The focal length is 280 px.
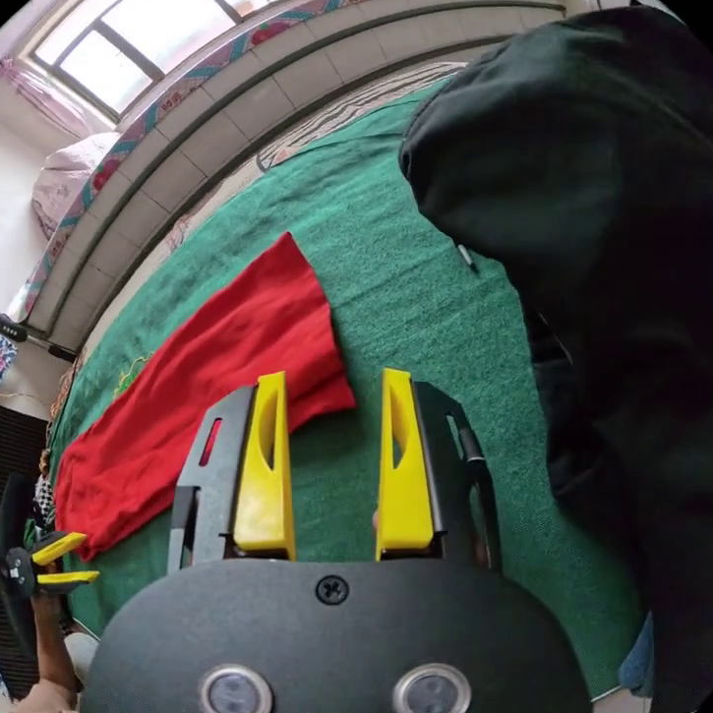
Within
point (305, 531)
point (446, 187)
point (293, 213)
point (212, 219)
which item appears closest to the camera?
point (446, 187)

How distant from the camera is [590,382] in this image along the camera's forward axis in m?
0.108

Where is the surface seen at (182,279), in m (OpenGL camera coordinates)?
(-0.361, 0.167, -0.501)

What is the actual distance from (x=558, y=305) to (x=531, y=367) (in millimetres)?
108

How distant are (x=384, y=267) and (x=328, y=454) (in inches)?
7.89

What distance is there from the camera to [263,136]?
3.543 ft

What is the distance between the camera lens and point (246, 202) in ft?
1.601

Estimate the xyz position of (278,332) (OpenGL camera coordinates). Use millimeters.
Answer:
(-89, 28, -308)

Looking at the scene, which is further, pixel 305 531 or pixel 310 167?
pixel 310 167

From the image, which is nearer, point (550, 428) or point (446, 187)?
point (446, 187)

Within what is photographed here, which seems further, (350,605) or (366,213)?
(366,213)

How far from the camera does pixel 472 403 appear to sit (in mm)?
207

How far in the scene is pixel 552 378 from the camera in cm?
17.8

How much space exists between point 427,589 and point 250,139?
1.613 meters

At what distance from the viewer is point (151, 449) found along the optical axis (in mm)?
343

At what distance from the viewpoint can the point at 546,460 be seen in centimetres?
16.7

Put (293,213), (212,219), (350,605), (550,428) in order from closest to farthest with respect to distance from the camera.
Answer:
1. (350,605)
2. (550,428)
3. (293,213)
4. (212,219)

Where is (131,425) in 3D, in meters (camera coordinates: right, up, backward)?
(-0.380, -0.109, -0.363)

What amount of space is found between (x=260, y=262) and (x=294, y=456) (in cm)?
25.7

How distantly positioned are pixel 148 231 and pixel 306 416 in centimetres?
161.8

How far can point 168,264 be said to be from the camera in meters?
0.567

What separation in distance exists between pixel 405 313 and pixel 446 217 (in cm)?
12.6

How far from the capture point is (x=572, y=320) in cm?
10.2
